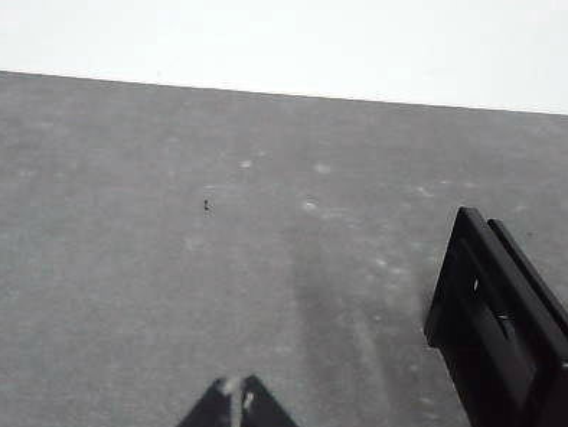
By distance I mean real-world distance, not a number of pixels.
- Euclidean the point at <271, 303>–the point at <244, 191>: 15 cm
- Euclidean the point at <136, 419>–the point at <95, 401>: 2 cm
- Euclidean the point at <54, 68>–the point at <512, 315>: 60 cm
- relative depth the point at <146, 201> wrt the point at <271, 303>: 10 cm
- the point at <54, 68> to the point at <512, 315> depth separation: 45 cm
- the point at <244, 191> depth (from camera): 51 cm
